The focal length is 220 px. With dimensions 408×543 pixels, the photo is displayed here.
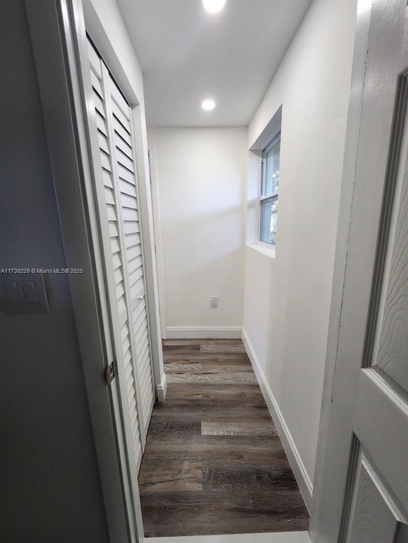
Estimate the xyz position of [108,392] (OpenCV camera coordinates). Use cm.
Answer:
(-29, 37, 67)

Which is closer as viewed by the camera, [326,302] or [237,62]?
[326,302]

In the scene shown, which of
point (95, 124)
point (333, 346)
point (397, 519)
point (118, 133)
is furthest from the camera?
point (118, 133)

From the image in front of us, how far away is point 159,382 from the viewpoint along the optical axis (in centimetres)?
177

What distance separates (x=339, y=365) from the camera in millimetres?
655

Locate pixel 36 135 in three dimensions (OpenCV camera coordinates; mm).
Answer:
(-409, -332, 538)

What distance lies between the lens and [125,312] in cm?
111

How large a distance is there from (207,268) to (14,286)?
6.72 feet

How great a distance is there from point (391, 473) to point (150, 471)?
1307mm

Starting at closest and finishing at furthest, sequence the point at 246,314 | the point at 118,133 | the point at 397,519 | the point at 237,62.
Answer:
the point at 397,519, the point at 118,133, the point at 237,62, the point at 246,314

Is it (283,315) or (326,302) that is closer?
(326,302)

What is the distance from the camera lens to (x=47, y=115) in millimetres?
512

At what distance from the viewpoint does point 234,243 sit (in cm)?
252

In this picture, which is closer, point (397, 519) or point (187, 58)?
point (397, 519)

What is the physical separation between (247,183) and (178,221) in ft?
2.75

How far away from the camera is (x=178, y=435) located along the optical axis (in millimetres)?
1487

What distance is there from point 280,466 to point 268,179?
226cm

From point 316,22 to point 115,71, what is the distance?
2.99ft

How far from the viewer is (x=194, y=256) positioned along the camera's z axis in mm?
2541

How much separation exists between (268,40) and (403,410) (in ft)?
5.46

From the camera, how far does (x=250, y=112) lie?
6.39ft

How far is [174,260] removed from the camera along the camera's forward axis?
2547 mm

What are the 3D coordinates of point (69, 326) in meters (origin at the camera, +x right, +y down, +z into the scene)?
(-0.39, 0.16, 0.64)
